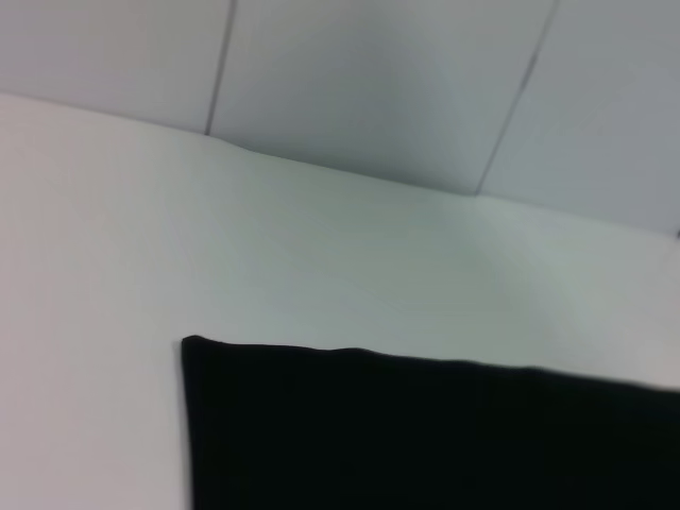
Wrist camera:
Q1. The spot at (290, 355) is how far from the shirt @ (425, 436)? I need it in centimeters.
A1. I'd say 10.1 cm.

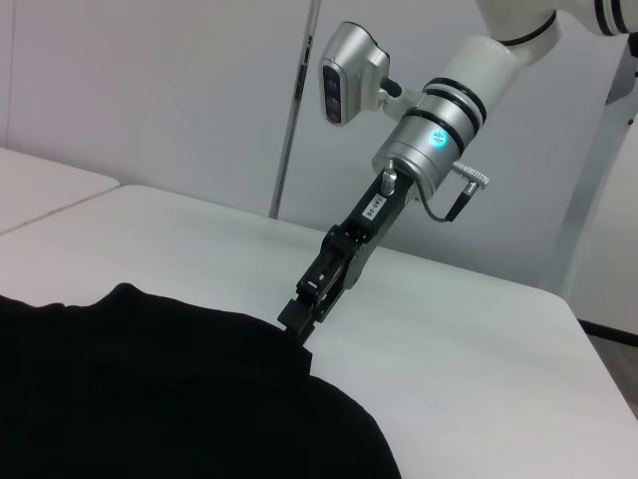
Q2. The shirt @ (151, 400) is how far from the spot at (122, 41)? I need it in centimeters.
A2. I'd say 55.5 cm.

